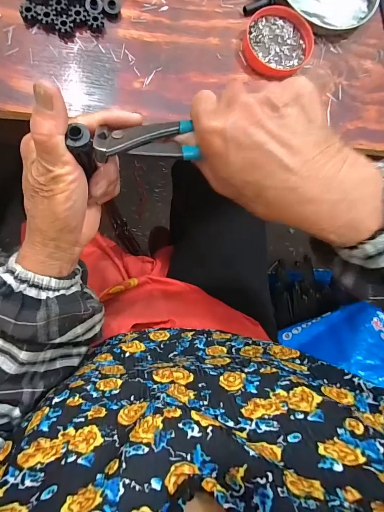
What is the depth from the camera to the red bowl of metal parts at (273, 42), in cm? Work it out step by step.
Edges: (277, 5), (277, 80)
Actual size parallel to the image plane ≈ 8.8 cm
Size in the image = 80 - 5 = 75 px
Focal length ≈ 290 px
Depth = focal length × actual size / size in the image = 290 × 8.8 / 75 = 34.0 cm
